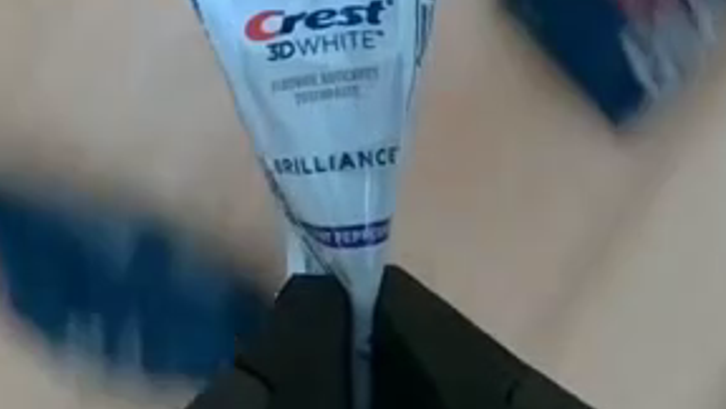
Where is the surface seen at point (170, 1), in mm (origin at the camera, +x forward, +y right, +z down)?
(194, -48, -50)

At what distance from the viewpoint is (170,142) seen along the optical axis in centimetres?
20.1

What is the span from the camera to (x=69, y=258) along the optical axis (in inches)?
7.41

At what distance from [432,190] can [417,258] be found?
0.02 m

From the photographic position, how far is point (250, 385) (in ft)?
0.24

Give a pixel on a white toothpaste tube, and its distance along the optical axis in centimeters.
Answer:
(313, 16), 10.3 centimeters

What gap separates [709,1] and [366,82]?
0.355 feet

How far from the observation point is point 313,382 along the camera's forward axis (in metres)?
0.07

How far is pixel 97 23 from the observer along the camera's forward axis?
0.636 feet

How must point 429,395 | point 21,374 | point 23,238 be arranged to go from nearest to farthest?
1. point 429,395
2. point 23,238
3. point 21,374

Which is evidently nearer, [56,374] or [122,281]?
[122,281]

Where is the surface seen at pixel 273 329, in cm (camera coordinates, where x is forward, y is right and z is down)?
(8.4, -0.9, 1.3)

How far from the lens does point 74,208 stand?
0.650 ft

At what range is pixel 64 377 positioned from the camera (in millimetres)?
210

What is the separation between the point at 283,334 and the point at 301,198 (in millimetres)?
27

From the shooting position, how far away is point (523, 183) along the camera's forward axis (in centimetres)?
20.9

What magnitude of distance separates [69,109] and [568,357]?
0.14m

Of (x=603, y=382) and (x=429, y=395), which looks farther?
(x=603, y=382)
